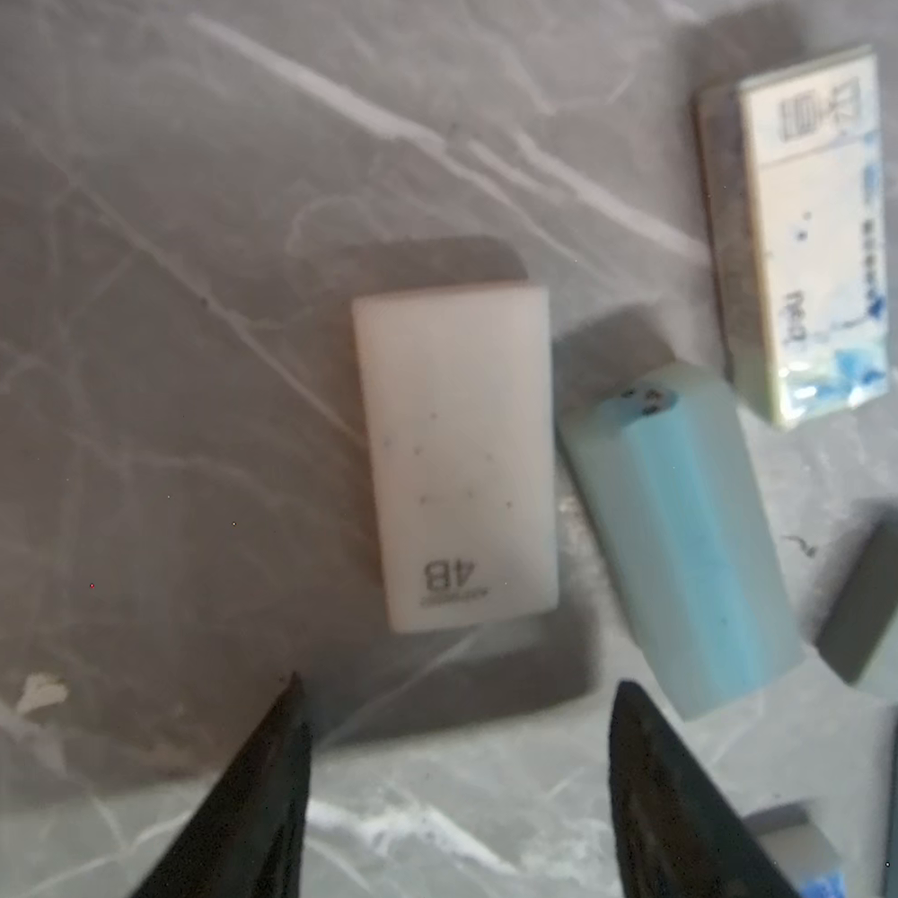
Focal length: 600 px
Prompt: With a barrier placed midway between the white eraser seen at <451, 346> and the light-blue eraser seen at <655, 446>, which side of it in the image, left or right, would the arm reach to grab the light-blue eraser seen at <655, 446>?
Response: right

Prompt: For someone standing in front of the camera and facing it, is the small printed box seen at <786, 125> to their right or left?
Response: left

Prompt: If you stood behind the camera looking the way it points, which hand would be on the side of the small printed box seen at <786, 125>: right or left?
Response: right

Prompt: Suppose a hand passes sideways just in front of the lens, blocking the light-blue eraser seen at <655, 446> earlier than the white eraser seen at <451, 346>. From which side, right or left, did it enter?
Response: right

